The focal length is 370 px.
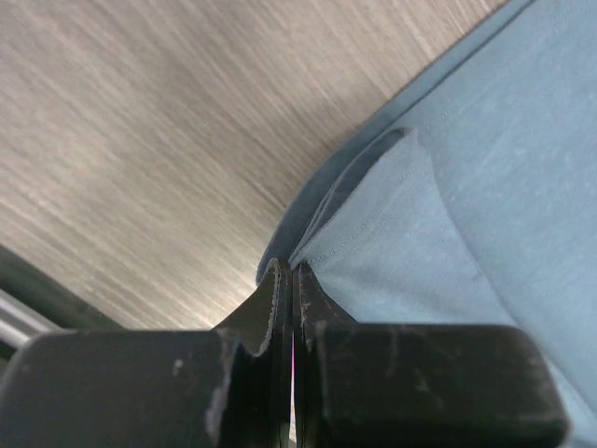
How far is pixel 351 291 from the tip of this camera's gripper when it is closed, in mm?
85

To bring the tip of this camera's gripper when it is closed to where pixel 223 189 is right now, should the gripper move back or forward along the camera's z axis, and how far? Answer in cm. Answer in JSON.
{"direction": "forward", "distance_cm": 4.8}

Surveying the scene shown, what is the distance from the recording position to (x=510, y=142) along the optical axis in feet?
0.697

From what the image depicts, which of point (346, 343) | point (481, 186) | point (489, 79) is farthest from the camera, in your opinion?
point (481, 186)

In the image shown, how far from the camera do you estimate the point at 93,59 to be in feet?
0.550

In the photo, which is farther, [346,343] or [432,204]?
[432,204]

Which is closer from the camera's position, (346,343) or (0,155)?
(346,343)

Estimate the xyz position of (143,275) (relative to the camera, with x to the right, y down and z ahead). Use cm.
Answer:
(-8.8, 2.8, 20.7)

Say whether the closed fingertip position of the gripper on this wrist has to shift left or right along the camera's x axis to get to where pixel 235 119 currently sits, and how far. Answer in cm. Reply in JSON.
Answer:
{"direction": "left", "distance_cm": 2.9}

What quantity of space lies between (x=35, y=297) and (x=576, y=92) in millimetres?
331

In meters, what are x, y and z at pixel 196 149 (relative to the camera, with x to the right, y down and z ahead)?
(-0.053, -0.039, 0.188)

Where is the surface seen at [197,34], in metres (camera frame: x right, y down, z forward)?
(-0.048, -0.090, 0.171)

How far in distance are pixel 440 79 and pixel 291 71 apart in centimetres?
8.1

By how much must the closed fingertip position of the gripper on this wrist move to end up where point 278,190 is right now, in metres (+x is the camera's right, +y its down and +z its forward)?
(-0.008, -0.038, 0.053)

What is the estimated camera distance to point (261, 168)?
0.645 ft

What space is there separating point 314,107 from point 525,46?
12.0 cm

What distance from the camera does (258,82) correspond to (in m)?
0.182

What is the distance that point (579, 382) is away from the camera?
288 mm

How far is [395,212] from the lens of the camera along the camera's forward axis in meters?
0.212

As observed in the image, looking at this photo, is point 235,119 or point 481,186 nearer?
point 235,119

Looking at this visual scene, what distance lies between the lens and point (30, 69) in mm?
165

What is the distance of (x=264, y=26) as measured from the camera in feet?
0.571

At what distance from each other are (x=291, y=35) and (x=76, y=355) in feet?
0.586

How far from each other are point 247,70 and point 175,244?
10.0 centimetres

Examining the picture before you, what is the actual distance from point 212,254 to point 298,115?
0.090 m

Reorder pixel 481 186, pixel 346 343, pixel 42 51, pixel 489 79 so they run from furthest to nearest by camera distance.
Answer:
pixel 481 186 → pixel 489 79 → pixel 42 51 → pixel 346 343

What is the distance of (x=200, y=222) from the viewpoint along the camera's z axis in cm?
20.1
